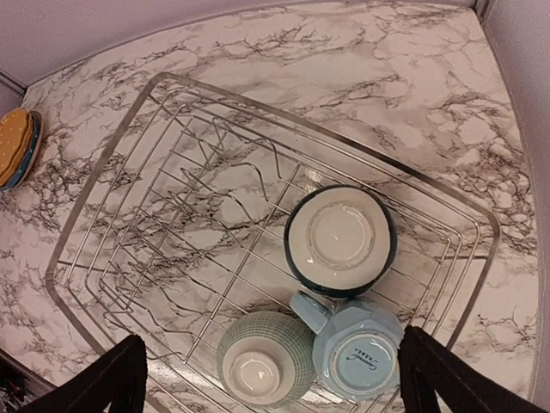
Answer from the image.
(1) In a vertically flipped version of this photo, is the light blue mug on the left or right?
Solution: Right.
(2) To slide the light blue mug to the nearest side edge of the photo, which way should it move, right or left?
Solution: Right.
